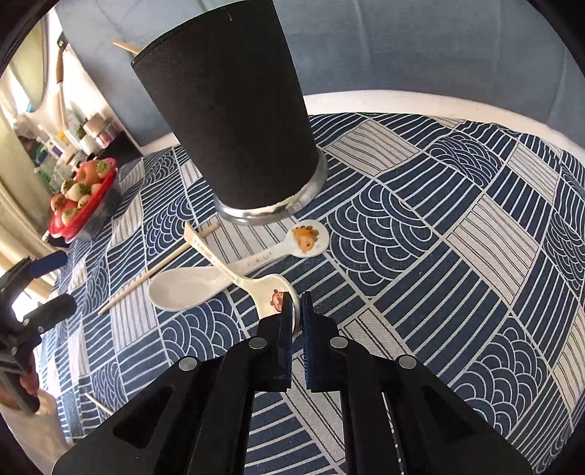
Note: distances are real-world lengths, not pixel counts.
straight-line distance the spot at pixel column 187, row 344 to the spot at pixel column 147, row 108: 0.484 m
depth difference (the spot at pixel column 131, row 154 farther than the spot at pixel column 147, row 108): 0.111 m
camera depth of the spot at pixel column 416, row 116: 0.215 m
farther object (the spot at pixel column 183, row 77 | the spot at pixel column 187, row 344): The spot at pixel column 187, row 344
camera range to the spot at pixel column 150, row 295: 0.136 m
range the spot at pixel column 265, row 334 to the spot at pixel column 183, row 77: 0.136 m
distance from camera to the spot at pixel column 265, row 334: 0.087 m
